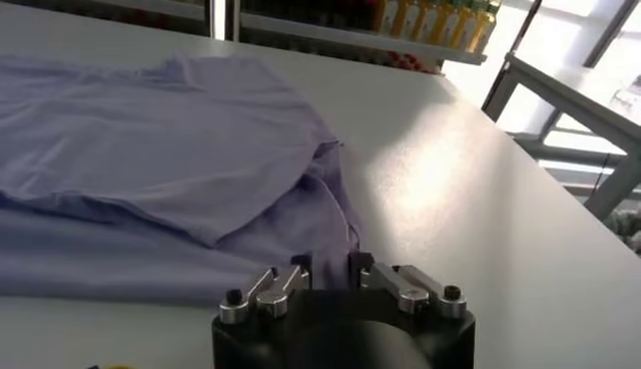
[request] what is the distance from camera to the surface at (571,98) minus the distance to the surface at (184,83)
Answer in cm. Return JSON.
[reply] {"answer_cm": 41.2}
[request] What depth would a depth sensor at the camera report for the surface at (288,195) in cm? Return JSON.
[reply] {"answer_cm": 29.3}
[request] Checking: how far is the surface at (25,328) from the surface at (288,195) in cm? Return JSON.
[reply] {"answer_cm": 18.7}
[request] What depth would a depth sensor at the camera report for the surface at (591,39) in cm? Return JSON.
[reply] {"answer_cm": 189.9}
